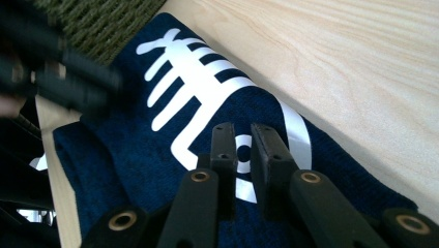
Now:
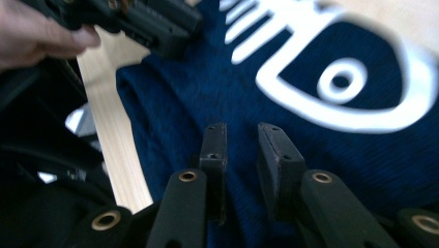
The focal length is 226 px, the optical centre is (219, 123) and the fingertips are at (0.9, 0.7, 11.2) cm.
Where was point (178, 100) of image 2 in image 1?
[113, 165]
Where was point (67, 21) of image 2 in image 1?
out of view
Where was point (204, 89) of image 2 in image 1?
[131, 156]
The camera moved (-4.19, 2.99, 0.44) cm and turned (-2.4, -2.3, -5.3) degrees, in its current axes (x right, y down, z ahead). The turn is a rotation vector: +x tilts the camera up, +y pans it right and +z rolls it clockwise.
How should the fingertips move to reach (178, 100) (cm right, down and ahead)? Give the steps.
Same point in image 1: (113, 165)
Lens distortion: small
With the camera's turn undone = (113, 165) rotated by (2.4, 2.3, 5.3) degrees = (122, 145)
Shift in x = 122 - 178 = -56 px
Pixels from centre = 122 - 219 = -97 px
Depth = (focal length · move right - pixels from centre · move ahead) / shift = (226 · (-4.19) - (-97) · 0.44) / (-56) = (-946.94 - (-42.68)) / (-56) = -904.26 / (-56) = 16.1 cm
Right of the camera = (x - centre x) · depth / focal length = (178 - 219) · 16.1 / 226 = -2.9 cm
Down from the camera = (y - centre y) · depth / focal length = (100 - 123) · 16.1 / 226 = -1.6 cm
Offset = (right, down, depth) - fingertips = (-2.9, -1.6, 16.1) - (0.9, 0.7, 11.2) = (-3.8, -2.3, 4.9) cm
Between the fingers? no
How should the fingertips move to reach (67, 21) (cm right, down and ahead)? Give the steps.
Same point in image 1: out of view, so can't triangulate
Depth ≈ 13.8 cm
Right of the camera ≈ -9.4 cm
Down from the camera ≈ -6.4 cm
Offset = (right, down, depth) - fingertips = (-9.4, -6.4, 13.8) - (0.9, 0.7, 11.2) = (-10.3, -7.1, 2.6) cm
Between the fingers? no
